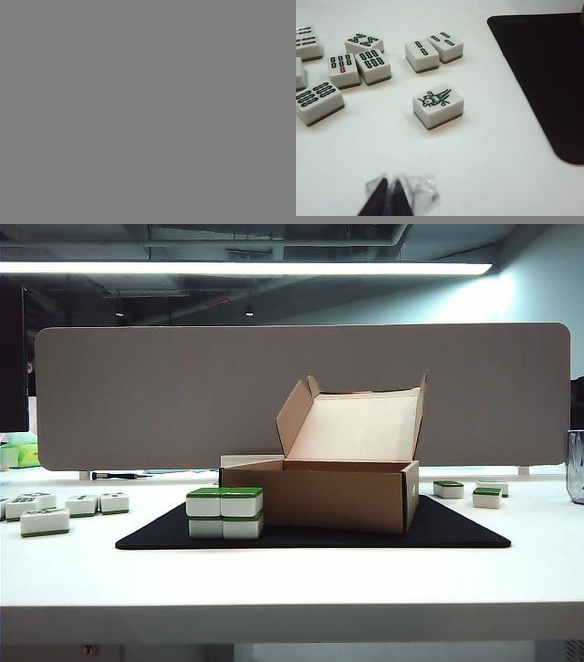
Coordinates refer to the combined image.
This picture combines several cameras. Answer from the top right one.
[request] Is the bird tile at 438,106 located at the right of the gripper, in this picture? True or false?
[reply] true
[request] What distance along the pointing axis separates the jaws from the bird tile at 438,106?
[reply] approx. 152 millimeters
